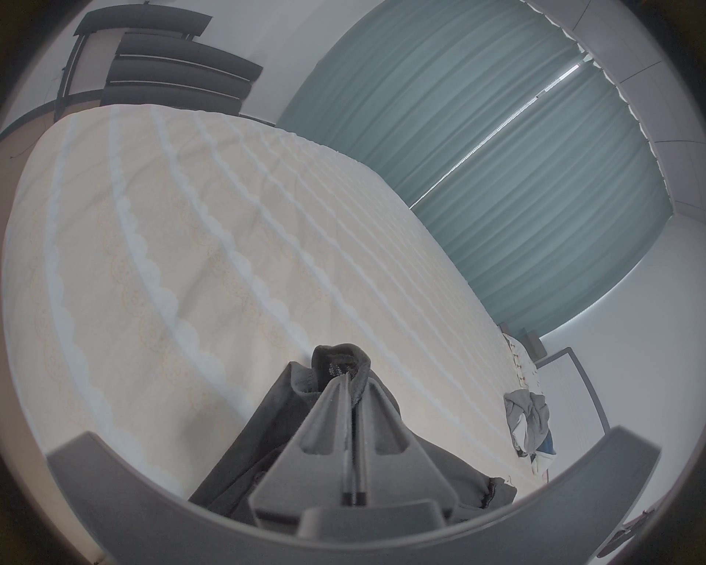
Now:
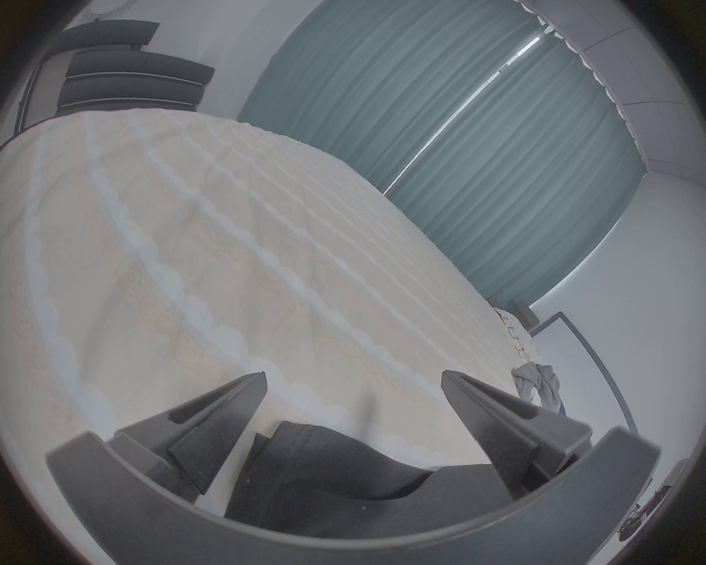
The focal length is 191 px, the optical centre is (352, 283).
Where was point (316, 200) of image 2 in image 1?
[346, 213]
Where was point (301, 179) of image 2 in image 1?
[336, 193]
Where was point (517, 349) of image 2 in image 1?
[518, 377]
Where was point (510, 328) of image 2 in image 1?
[515, 355]
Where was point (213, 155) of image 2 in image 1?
[267, 166]
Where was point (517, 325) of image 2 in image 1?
[523, 354]
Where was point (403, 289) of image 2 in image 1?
[409, 298]
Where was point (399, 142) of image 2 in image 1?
[432, 160]
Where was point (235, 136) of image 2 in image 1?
[284, 146]
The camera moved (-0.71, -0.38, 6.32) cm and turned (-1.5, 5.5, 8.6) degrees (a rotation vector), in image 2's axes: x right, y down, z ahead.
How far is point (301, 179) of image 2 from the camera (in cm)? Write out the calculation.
In image 1: (336, 193)
Lens distortion: too large to triangulate
Depth by eye ~ 35.1 cm
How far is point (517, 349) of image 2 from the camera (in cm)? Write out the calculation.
In image 1: (518, 377)
Lens distortion: too large to triangulate
Depth by eye ~ 90.3 cm
